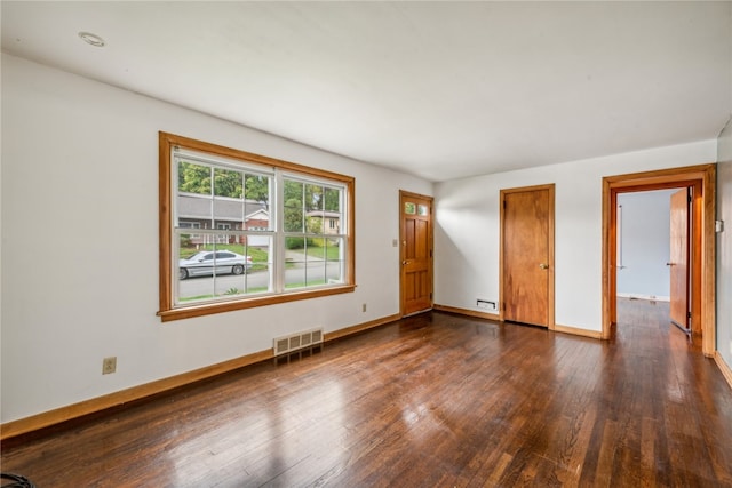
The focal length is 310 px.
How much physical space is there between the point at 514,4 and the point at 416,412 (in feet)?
8.31

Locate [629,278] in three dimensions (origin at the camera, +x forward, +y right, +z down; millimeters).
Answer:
(6766, 5741, 747)

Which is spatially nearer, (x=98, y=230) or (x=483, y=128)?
(x=98, y=230)

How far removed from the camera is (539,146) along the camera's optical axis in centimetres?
367

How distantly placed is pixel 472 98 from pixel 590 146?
2.15 meters

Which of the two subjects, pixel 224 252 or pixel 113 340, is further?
pixel 224 252

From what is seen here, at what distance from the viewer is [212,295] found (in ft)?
9.84

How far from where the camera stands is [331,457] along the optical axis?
1.79 metres

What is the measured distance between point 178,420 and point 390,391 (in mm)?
1559

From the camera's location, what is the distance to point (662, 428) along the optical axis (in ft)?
6.77

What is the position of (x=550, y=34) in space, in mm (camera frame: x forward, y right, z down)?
(1732, 1030, -1167)

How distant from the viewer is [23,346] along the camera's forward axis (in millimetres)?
2010

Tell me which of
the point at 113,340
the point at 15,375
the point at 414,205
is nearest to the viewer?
the point at 15,375

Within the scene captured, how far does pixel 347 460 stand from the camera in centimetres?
177

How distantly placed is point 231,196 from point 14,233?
4.94 feet

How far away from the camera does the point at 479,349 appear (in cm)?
360

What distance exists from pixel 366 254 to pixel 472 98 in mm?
2552

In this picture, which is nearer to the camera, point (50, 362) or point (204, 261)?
point (50, 362)

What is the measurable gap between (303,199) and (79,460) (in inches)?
111

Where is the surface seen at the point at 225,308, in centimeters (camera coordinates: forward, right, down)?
(296, -134, 61)

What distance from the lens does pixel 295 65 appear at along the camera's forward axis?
2047 millimetres

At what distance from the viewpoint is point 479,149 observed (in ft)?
12.4

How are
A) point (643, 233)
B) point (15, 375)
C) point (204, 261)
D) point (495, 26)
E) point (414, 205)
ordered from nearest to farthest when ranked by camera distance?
1. point (495, 26)
2. point (15, 375)
3. point (204, 261)
4. point (414, 205)
5. point (643, 233)
